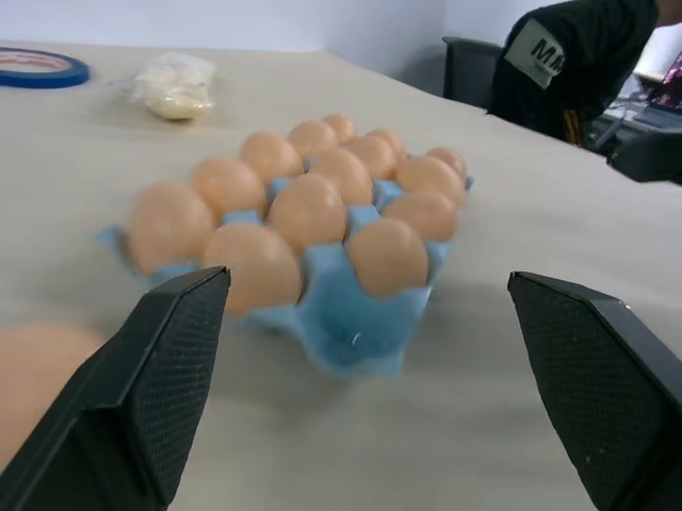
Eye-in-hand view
Edge to edge, how wide is the egg at (x=387, y=252)?
1: 7.0 cm 2: 3.6 cm
-> 2
